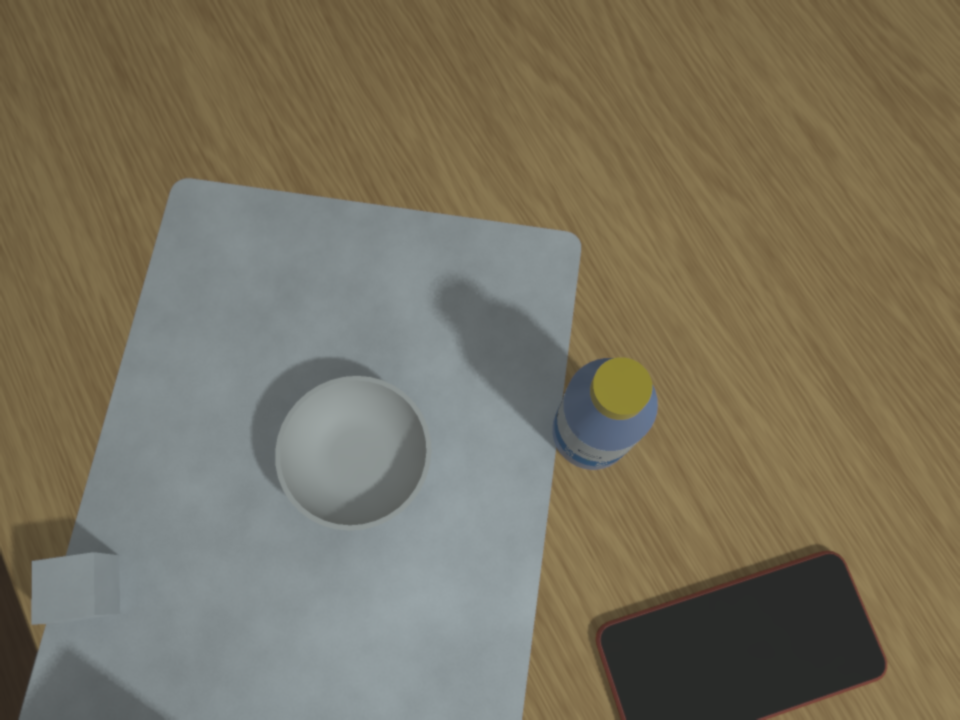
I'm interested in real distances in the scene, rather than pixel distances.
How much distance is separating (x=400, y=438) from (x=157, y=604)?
176 mm

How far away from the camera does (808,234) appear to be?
0.563 meters

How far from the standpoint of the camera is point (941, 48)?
0.607 metres

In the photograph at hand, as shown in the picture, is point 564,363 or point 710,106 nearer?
point 564,363

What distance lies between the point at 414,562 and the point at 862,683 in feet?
0.890

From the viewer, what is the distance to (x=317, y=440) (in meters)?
0.514

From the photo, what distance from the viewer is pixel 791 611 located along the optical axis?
0.485 metres

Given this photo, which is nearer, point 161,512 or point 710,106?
point 161,512

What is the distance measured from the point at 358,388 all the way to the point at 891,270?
0.368 meters

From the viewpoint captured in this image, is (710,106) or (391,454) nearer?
(391,454)

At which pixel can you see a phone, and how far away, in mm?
(745,646), 479 mm

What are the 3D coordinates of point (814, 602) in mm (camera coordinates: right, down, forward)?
(199, 145, 487)

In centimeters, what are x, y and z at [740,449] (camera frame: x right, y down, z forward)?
(16.6, 5.7, 52.1)

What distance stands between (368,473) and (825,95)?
424 millimetres

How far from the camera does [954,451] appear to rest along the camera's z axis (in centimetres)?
52.1

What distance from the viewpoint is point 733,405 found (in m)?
0.529

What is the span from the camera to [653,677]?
0.474 metres

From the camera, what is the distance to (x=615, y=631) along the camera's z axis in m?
0.481

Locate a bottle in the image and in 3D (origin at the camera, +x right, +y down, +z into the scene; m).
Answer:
[604, 412], at (0.064, 0.027, 0.417)
